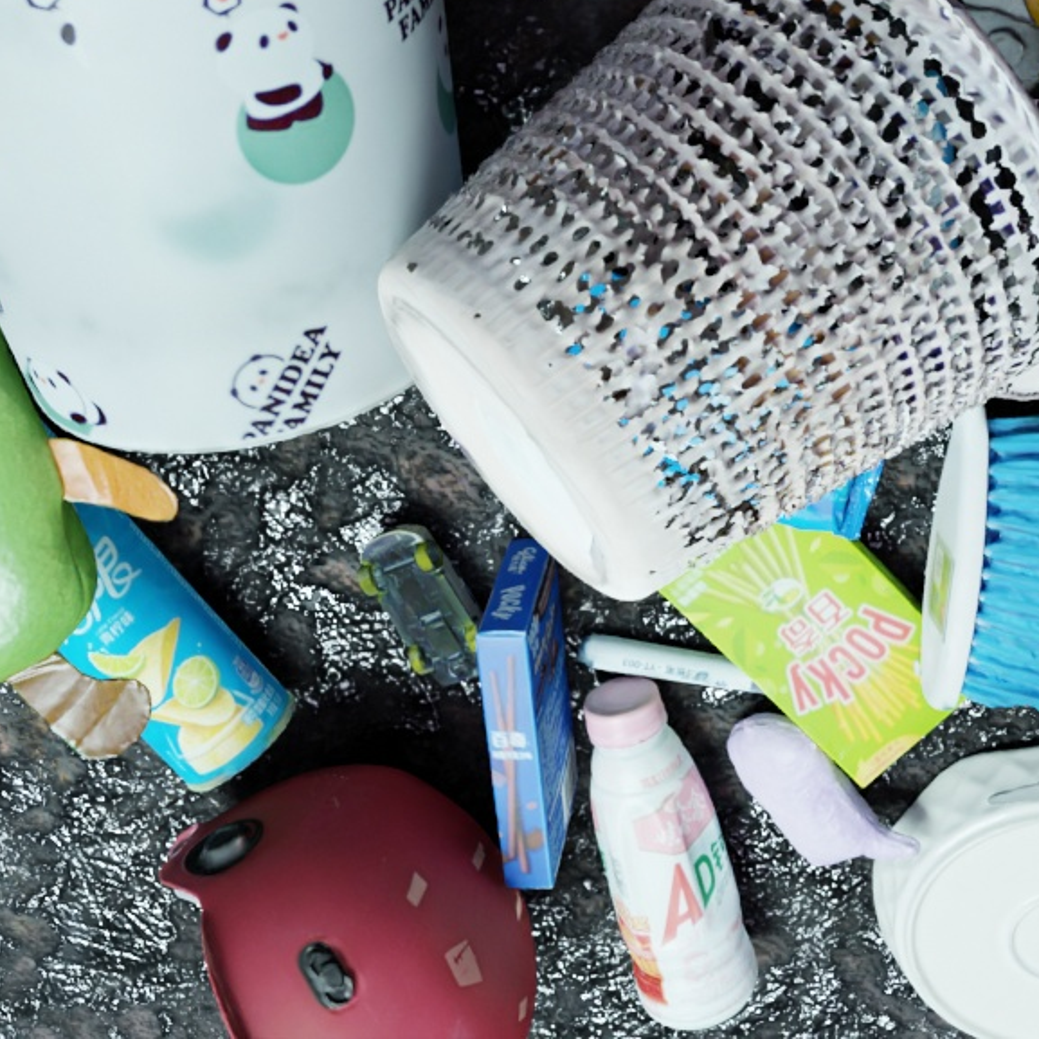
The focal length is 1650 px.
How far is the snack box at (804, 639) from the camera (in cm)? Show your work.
Opposite edges: (734, 543), (926, 735)
Physical size ≈ 13.4 cm
Size in the image = √((926 − 734)² + (735 − 543)²) = 272 px
Distance = focal length × physical size ÷ size in the image = 1650 × 13.4 ÷ 272 = 81.3 cm
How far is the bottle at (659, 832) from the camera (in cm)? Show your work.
Opposite edges: (616, 679), (710, 1027)
Physical size ≈ 19.2 cm
Size in the image = √((710 − 616)² + (1027 − 679)²) = 360 px
Distance = focal length × physical size ÷ size in the image = 1650 × 19.2 ÷ 360 = 88.0 cm
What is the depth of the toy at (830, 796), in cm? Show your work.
Opposite edges: (746, 718), (892, 859)
Physical size ≈ 10.6 cm
Size in the image = √((892 − 746)² + (859 − 718)²) = 203 px
Distance = focal length × physical size ÷ size in the image = 1650 × 10.6 ÷ 203 = 86.2 cm
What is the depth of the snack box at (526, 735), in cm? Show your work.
Opposite edges: (513, 540), (548, 889)
Physical size ≈ 17.7 cm
Size in the image = √((548 − 513)² + (889 − 540)²) = 351 px
Distance = focal length × physical size ÷ size in the image = 1650 × 17.7 ÷ 351 = 83.2 cm
